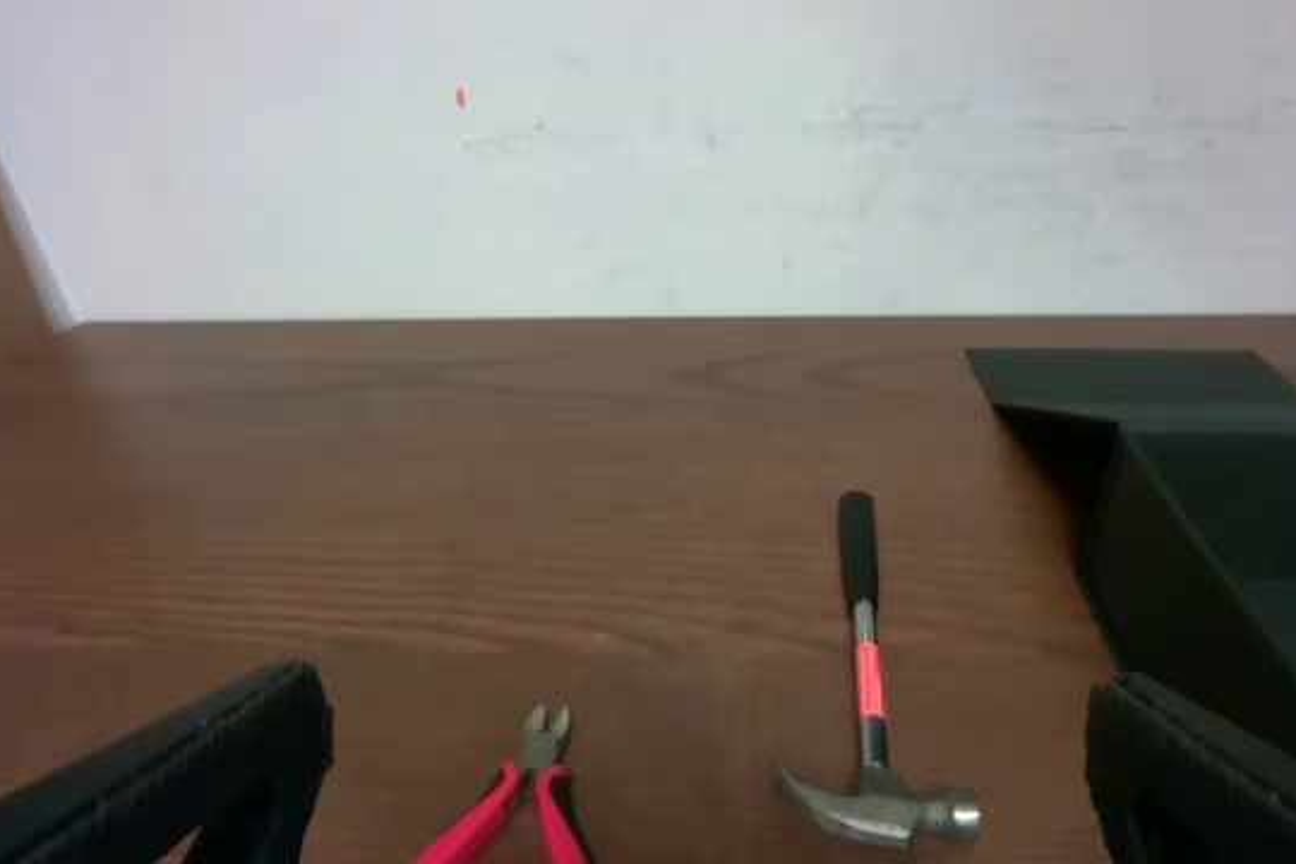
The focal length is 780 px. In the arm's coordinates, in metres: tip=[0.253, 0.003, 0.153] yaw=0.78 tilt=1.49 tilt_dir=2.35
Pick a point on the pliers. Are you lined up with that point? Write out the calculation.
Pliers: at (543, 750)
Spot straight below the gripper: below the image
Gap right in the image ≈ -0.061 m
Gap up in the image ≈ 0.113 m
Image right, in the arm's axes = (cos(yaw), sin(yaw)) = (cos(0.78), sin(0.78)) = (0.711, 0.703)
Image up, in the arm's axes = (-sin(yaw), cos(yaw)) = (-0.703, 0.711)
Move = gap right · image right + gap up · image up = -0.061 · (0.711, 0.703) + 0.113 · (-0.703, 0.711) = (-0.123, 0.037) m
Goal = tip + move = (0.253, 0.003) + (-0.123, 0.037) = (0.130, 0.040) m
Length of the move = √((-0.123)² + 0.037²) = 0.128 m
Lined up (within 0.02 m)? 0.128 ≥ 0.02, so no
